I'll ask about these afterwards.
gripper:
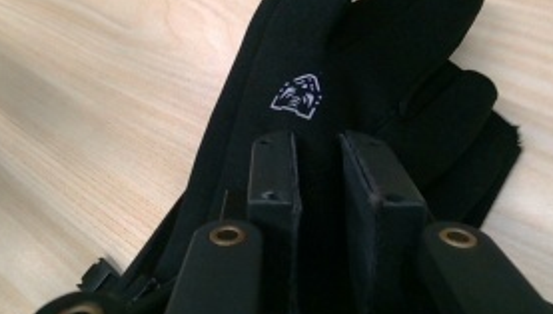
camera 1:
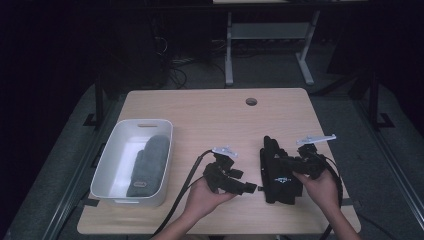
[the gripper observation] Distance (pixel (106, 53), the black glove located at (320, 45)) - 15.5 cm.
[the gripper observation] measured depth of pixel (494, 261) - 6.3 cm.
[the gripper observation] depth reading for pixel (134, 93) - 20.5 cm.
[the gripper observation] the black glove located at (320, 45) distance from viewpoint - 10.1 cm.
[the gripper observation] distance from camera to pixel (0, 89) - 22.3 cm.
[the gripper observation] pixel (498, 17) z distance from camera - 18.4 cm.
